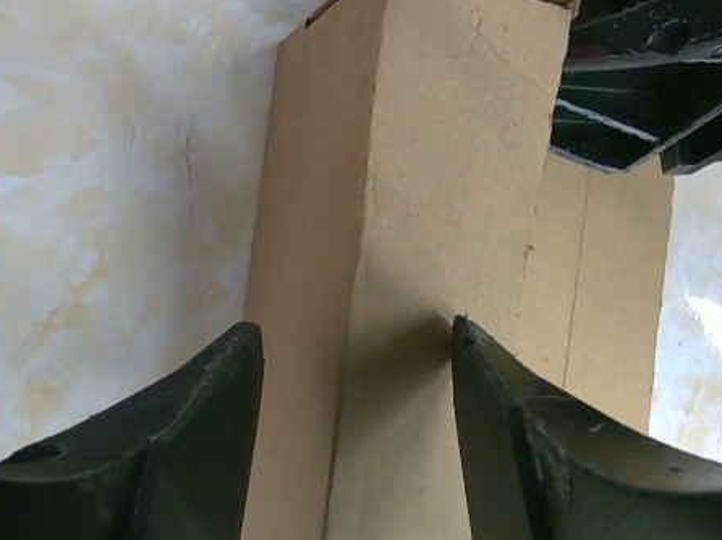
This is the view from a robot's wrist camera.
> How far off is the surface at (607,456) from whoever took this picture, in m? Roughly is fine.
Roughly 0.07m.
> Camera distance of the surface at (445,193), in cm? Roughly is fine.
Looks like 15cm.
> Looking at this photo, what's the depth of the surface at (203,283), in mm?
Roughly 211mm.
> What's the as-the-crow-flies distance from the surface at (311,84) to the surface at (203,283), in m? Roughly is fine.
About 0.08m apart.
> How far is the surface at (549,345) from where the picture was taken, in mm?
Approximately 261mm.
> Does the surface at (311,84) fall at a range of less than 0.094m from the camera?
No
